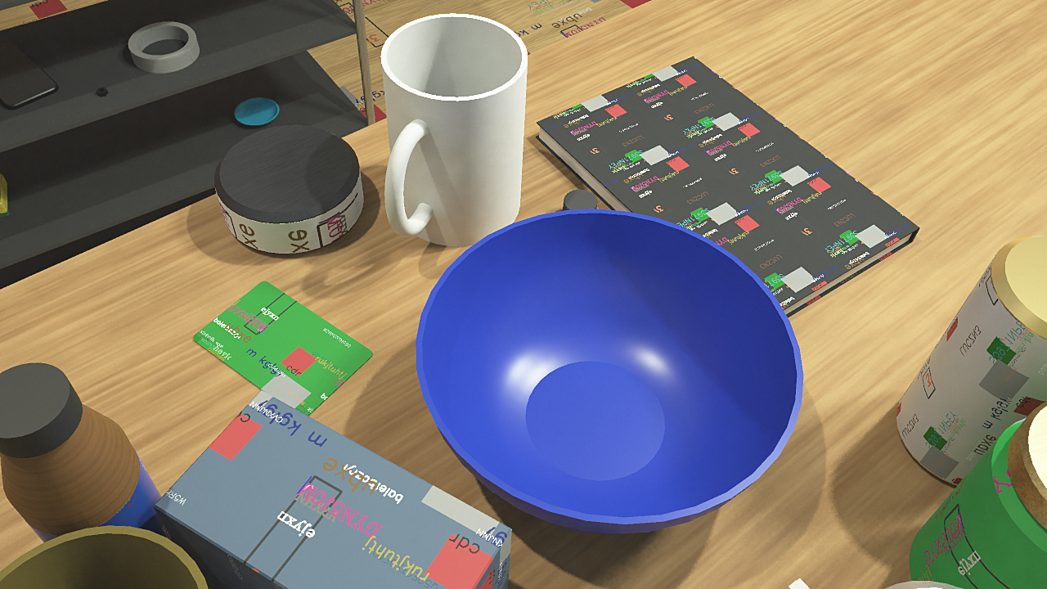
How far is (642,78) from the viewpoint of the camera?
637mm

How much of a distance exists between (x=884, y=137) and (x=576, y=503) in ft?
1.211

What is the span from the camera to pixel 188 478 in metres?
0.352

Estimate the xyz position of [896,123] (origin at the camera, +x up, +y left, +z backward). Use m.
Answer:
(0.121, -0.265, -0.637)

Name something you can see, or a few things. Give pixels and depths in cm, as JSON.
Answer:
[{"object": "mug", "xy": [454, 132], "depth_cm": 47.6}, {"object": "card", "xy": [283, 348], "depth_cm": 48.9}]

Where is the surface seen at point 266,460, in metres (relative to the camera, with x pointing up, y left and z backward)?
(-0.067, 0.103, -0.359)

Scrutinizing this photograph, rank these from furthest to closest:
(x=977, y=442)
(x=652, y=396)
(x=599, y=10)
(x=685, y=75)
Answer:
(x=599, y=10) > (x=685, y=75) > (x=652, y=396) > (x=977, y=442)

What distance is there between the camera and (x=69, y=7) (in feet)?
6.830

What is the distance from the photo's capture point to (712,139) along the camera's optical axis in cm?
59.7

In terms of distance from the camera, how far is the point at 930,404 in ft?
1.425

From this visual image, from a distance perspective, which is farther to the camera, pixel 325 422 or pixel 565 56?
pixel 565 56

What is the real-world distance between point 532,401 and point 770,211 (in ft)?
0.664

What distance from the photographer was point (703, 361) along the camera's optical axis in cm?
47.1

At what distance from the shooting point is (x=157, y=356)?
0.483 meters

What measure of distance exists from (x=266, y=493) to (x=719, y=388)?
23.1 cm

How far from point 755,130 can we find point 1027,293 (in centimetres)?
26.2

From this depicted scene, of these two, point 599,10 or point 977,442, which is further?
point 599,10

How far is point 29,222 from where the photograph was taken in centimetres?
137.2
